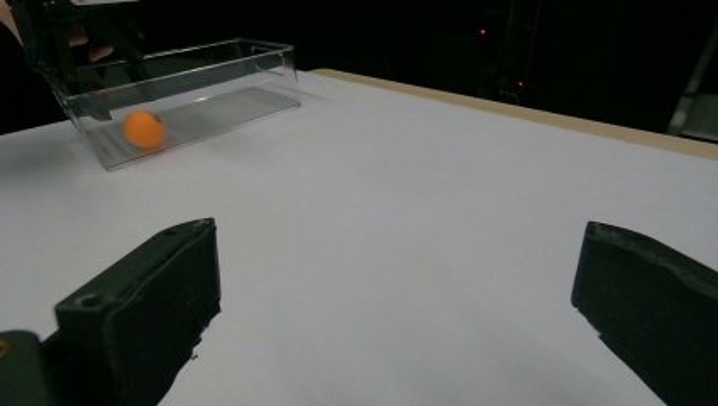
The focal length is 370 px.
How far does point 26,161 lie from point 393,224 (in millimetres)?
444

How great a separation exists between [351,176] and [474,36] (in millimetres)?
1231

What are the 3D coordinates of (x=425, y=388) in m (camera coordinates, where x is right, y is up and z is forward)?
(0.030, -0.084, 0.165)

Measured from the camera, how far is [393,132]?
1.356 ft

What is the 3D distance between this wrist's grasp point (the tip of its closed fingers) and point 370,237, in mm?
147

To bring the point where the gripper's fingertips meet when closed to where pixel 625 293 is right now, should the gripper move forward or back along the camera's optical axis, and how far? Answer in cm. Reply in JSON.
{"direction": "back", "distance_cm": 3.6}

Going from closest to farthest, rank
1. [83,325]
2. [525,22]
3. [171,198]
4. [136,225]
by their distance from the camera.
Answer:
[83,325] < [136,225] < [171,198] < [525,22]

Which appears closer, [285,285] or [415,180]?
[285,285]

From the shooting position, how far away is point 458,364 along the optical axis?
0.17 metres

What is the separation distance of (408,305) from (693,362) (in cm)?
14.7

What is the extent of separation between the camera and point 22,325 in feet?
0.71

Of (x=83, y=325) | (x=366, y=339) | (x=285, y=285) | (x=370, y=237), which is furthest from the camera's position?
(x=370, y=237)

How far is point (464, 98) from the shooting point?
53.9 cm

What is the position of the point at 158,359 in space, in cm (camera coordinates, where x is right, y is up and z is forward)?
(-3.7, -2.9, 6.8)

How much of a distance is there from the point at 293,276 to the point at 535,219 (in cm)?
17.3

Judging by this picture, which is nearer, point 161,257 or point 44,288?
point 161,257

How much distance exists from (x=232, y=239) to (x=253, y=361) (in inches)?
4.23

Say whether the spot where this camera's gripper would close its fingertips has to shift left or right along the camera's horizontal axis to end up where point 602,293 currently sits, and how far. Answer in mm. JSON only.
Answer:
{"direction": "right", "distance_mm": 46}

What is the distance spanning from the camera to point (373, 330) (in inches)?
7.61

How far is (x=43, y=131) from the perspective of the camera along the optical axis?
51.0cm

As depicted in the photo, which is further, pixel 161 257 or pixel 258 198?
pixel 258 198

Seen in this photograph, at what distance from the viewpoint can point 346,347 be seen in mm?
186

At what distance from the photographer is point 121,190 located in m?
0.34

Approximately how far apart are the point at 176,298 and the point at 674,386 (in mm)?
97

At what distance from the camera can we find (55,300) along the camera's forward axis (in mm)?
230

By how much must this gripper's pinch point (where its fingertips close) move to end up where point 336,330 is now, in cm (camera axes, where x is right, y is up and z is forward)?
(-2.1, -6.1, 8.3)

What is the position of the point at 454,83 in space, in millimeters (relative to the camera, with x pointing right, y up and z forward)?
(371, 459, 1416)
